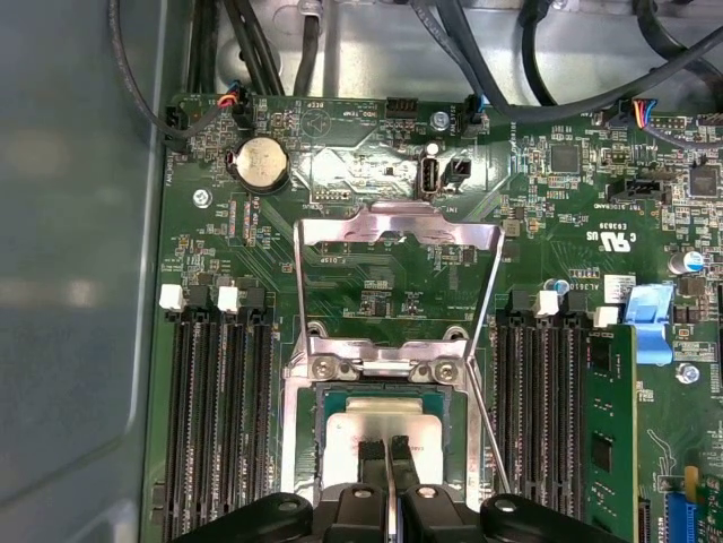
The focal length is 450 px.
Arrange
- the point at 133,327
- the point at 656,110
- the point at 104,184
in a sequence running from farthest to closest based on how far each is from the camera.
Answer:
the point at 656,110 → the point at 133,327 → the point at 104,184

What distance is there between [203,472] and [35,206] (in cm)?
11.0

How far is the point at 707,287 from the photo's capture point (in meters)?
0.18

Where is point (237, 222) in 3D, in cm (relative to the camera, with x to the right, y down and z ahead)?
(-4.8, -2.1, 17.8)

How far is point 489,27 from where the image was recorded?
0.20m

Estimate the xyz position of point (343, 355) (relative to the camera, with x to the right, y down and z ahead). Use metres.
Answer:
(-0.006, 0.030, 0.170)

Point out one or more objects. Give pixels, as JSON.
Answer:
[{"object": "cpu cover", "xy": [395, 226]}]

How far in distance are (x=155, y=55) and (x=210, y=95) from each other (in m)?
0.02

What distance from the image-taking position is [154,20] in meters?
0.17

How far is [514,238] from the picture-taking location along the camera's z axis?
17.9cm

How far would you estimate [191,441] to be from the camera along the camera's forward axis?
0.554ft

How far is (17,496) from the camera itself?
109 millimetres

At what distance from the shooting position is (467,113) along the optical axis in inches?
6.80

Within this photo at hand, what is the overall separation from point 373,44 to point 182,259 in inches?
4.95

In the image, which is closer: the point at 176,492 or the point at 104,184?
the point at 104,184

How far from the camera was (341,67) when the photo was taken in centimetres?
19.9

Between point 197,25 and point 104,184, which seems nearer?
point 104,184

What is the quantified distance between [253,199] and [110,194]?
5.2 cm
